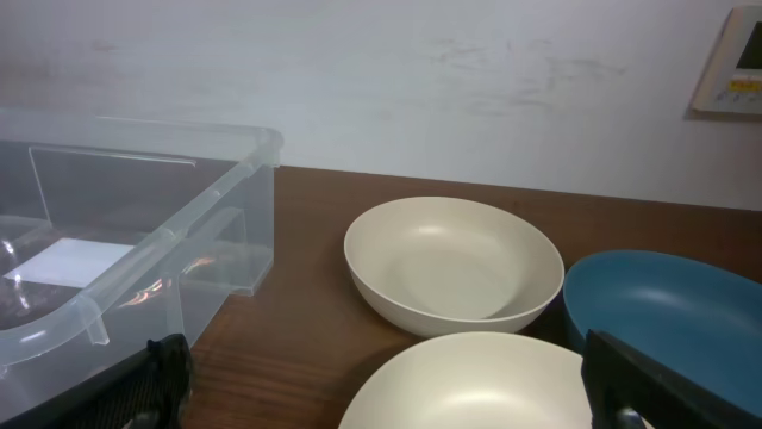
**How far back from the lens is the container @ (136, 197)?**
About 0.413m

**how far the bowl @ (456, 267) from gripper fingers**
About 0.329m

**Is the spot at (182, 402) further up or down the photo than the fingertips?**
Down

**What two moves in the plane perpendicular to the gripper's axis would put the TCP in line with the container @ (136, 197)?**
0.262m to the left, 0.085m down

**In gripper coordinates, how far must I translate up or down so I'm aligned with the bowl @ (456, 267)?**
0.153m down

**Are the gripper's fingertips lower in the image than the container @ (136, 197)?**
Yes

